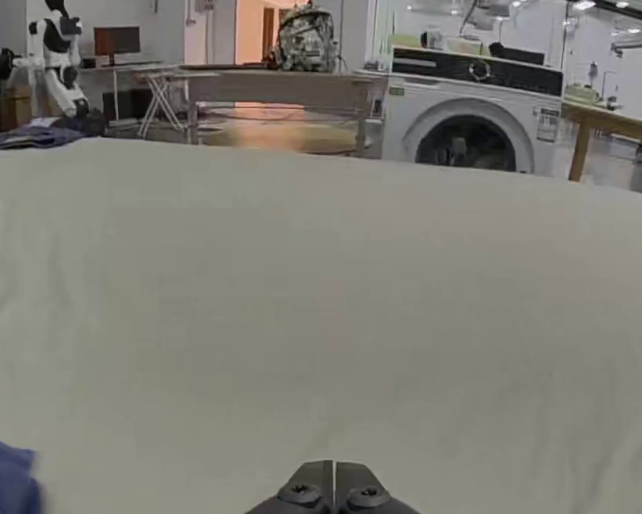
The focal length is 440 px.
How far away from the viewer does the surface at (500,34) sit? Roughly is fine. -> approx. 6.64 m
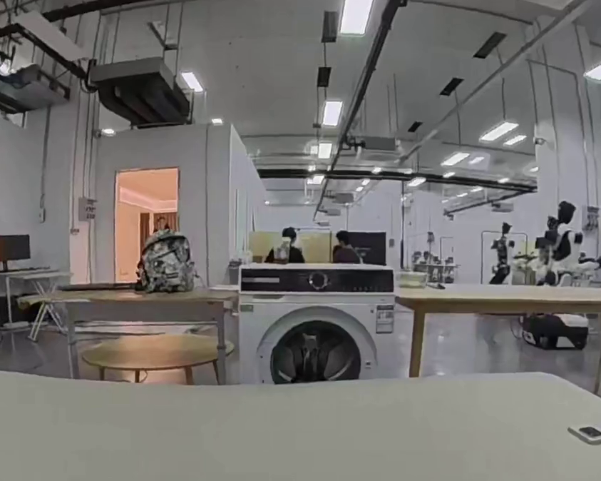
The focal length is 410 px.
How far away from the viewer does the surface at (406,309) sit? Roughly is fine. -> approx. 1.48 m
